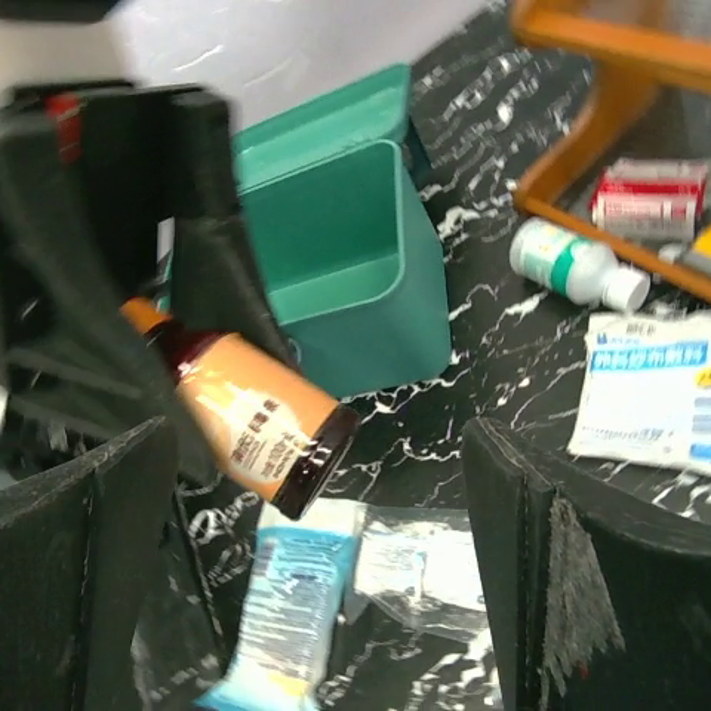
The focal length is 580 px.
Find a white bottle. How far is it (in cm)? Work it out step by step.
Position in the image: (578, 267)
Opposite edges: (516, 237), (643, 301)
Size in the image = √((643 - 516)² + (301 - 237)²) = 142 px
Actual size ≈ 10.3 cm
Distance from the camera = focal length · actual size / size in the image = 580 · 10.3 / 142 = 42.1 cm
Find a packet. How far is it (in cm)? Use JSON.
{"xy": [656, 399], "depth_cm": 37.4}
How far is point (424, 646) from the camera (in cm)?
37.9
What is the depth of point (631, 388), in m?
0.385
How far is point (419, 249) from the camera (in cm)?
43.5
